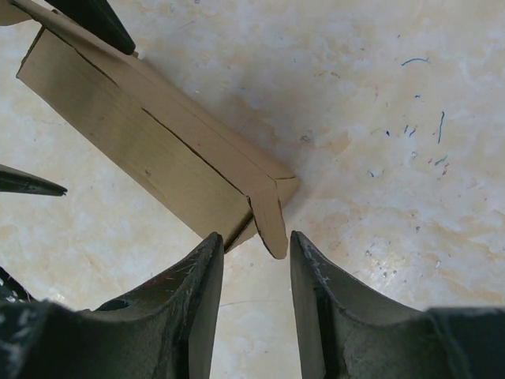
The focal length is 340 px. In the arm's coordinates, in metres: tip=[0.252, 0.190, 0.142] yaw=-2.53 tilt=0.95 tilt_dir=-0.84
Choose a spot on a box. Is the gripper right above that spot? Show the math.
Box: at (222, 185)
Spot straight below the gripper: (263, 236)
Gap right in the image ~ -0.025 m
Gap up in the image ~ 0.026 m
Image right, in the arm's axes = (cos(yaw), sin(yaw)) = (cos(-2.53), sin(-2.53)) = (-0.819, -0.574)
Image up, in the arm's axes = (-sin(yaw), cos(yaw)) = (0.574, -0.819)
Move = gap right * image right + gap up * image up = -0.025 * (-0.819, -0.574) + 0.026 * (0.574, -0.819) = (0.035, -0.007) m
Target = tip + move = (0.252, 0.190) + (0.035, -0.007) = (0.287, 0.183) m
Length of the move = sqrt(0.035**2 + (-0.007)**2) = 0.036 m
Lined up (within 0.02 m)? 0.036 >= 0.02, so no
